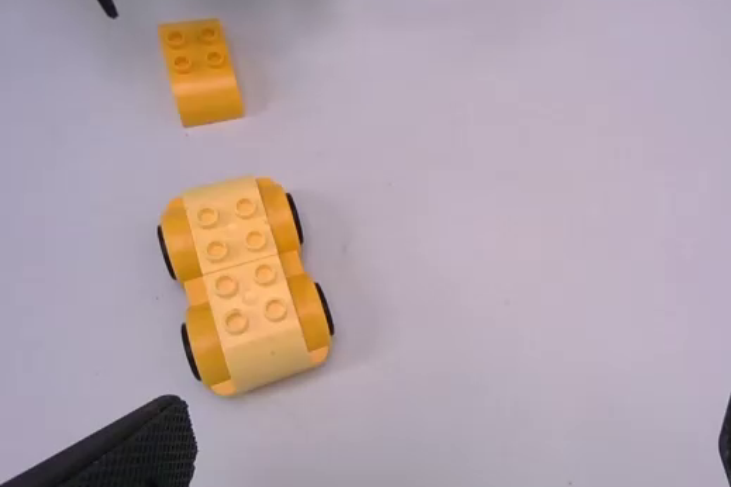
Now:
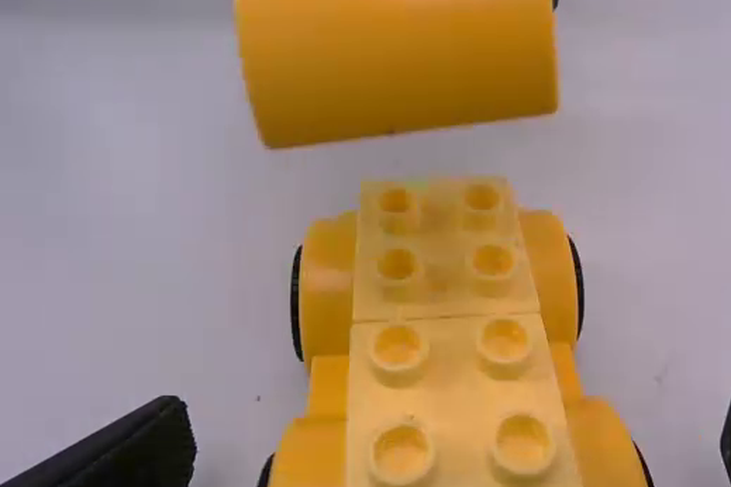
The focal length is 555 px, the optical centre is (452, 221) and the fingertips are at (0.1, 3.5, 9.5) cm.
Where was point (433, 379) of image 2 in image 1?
[240, 292]
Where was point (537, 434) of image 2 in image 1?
[280, 303]
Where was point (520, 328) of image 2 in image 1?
[269, 266]
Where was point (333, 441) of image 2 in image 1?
[207, 316]
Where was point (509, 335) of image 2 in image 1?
[265, 268]
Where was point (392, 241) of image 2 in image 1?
[209, 237]
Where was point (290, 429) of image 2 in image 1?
[187, 313]
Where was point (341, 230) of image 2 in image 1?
[178, 216]
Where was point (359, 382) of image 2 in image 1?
[213, 299]
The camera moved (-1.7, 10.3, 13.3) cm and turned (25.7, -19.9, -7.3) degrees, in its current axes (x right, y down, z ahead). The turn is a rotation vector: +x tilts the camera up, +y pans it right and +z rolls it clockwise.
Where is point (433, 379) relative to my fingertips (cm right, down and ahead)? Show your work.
Same point in image 1: (240, 292)
Lens distortion: small
Without the rotation = (240, 292) rotated by (-25.7, 19.9, 7.3) degrees = (403, 545)
Disparity in y = 545 - 379 = 166 px
Pixels from centre = 545 - 221 = 324 px
Depth = (focal length * move down - pixels from centre * move ahead) / disparity = (555 * 10.3 - 324 * 13.3) / 166 = (5716.5 - 4309.2) / 166 = 1407.3 / 166 = 8.5 cm
Right of the camera = (x - centre x) * depth / focal length = (433 - 452) * 8.5 / 555 = -0.3 cm
Down from the camera = (y - centre y) * depth / focal length = (379 - 221) * 8.5 / 555 = 2.4 cm
From the fingertips = (right, down, depth) - fingertips = (-0.3, 2.4, 8.5) - (0.1, 3.5, 9.5) = (-0.4, -1.1, -1.0) cm
Would the fingertips close on that exact spot? maybe
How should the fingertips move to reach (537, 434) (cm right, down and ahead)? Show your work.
Same point in image 1: (280, 303)
Lens distortion: small
Without the rotation = (280, 303) rotated by (-25.7, 19.9, 7.3) degrees = (441, 571)
Disparity in y = 571 - 434 = 137 px
Pixels from centre = 571 - 221 = 350 px
Depth = (focal length * move down - pixels from centre * move ahead) / disparity = (555 * 10.3 - 350 * 13.3) / 137 = (5716.5 - 4655) / 137 = 1061.5 / 137 = 7.7 cm
Right of the camera = (x - centre x) * depth / focal length = (537 - 452) * 7.7 / 555 = 1.2 cm
Down from the camera = (y - centre y) * depth / focal length = (434 - 221) * 7.7 / 555 = 3.0 cm
From the fingertips = (right, down, depth) - fingertips = (1.2, 3.0, 7.7) - (0.1, 3.5, 9.5) = (1.1, -0.5, -1.8) cm
Would the fingertips close on that exact spot? maybe
